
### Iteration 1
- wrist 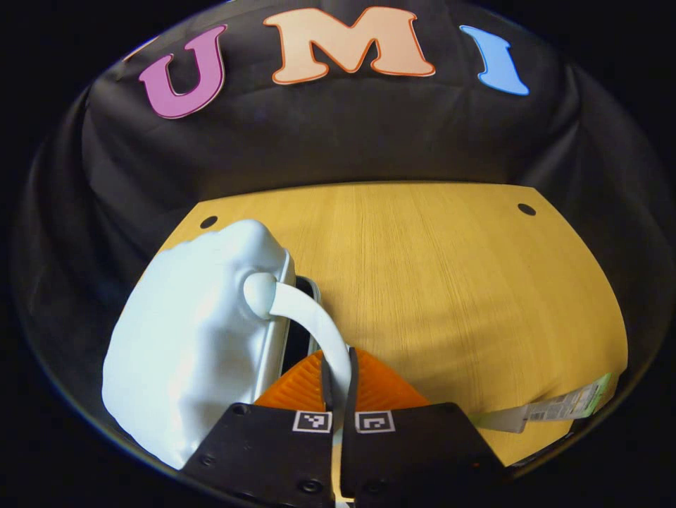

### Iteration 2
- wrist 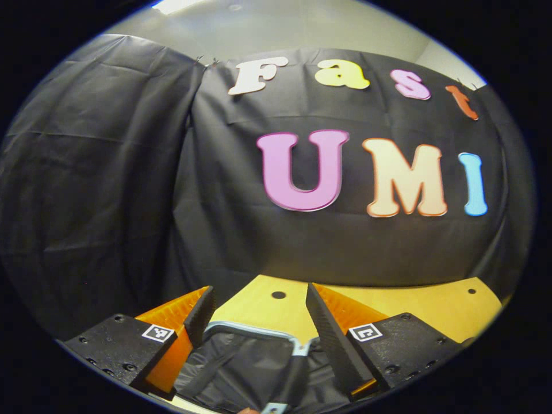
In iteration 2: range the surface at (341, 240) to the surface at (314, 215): 14.2 centimeters
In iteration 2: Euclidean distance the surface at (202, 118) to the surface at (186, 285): 89.0 centimeters
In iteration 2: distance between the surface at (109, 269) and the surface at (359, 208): 91.4 centimeters
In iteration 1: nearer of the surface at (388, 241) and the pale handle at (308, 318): The pale handle at (308, 318)
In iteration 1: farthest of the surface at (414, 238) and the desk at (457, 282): The surface at (414, 238)
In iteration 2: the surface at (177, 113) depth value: 64.1 centimeters
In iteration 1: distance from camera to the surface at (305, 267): 38.4 centimeters
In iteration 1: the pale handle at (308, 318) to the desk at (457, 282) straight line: 27.8 centimeters
